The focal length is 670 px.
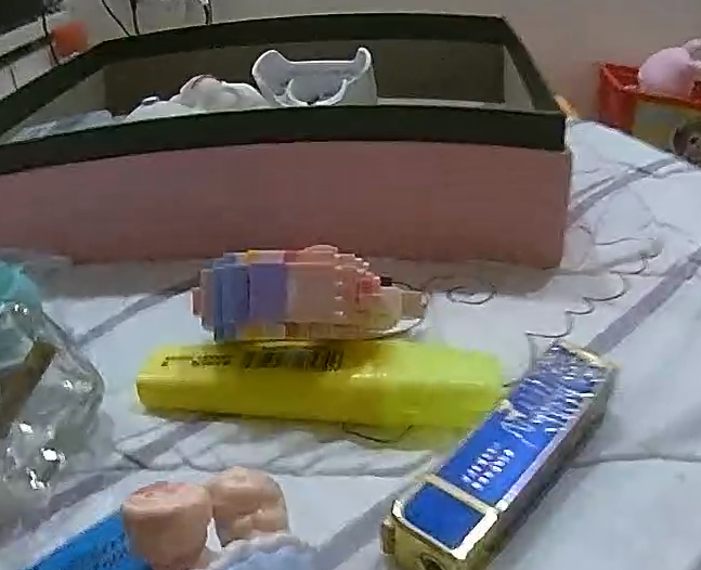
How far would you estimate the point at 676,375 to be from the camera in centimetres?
18.4

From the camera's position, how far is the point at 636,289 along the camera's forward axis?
225 mm

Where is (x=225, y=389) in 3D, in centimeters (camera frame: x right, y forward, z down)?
(-3.3, 17.6, 2.8)

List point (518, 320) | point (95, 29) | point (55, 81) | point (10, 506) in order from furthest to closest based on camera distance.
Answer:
point (95, 29)
point (55, 81)
point (518, 320)
point (10, 506)

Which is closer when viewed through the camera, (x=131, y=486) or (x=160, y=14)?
(x=131, y=486)

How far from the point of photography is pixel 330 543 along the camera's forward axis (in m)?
0.140

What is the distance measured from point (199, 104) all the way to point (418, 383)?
0.178 metres

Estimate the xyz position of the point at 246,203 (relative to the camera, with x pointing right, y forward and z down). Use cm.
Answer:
(-3.7, 24.4, -3.1)

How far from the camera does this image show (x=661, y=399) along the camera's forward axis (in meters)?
0.174

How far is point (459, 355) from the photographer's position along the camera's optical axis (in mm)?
176

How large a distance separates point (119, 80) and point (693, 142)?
102.8cm

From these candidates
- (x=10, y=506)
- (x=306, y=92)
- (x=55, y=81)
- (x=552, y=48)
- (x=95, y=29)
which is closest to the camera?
(x=10, y=506)

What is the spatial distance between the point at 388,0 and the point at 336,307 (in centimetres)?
125.4

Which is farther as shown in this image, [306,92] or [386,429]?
[306,92]

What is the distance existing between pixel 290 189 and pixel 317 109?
0.105 feet

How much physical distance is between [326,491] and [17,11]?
139.7 centimetres

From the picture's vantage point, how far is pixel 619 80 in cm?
119.7

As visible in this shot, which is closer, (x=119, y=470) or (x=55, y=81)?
(x=119, y=470)

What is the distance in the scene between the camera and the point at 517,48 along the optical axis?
34.8 centimetres

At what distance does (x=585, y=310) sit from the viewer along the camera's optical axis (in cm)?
21.4

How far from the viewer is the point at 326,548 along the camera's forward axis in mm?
138

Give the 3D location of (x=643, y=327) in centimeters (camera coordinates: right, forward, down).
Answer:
(9.5, 20.5, 0.9)

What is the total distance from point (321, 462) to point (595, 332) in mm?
100
